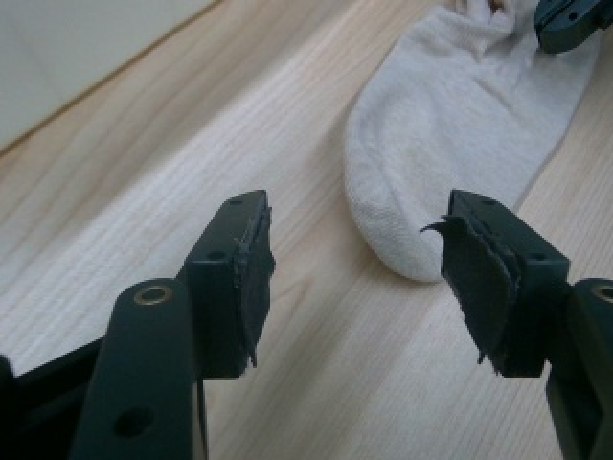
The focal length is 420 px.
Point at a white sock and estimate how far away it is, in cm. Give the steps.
Location: (468, 98)
Edges: (377, 72), (532, 179)
Size in pixels = sqrt((532 - 377)^2 + (179 - 72)^2) = 188 px
Physical size ≈ 8.4 cm
Depth = focal length * physical size / size in pixels = 420 * 8.4 / 188 = 18.8 cm
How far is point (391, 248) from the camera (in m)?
0.144
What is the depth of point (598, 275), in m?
0.171
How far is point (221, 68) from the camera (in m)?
0.181
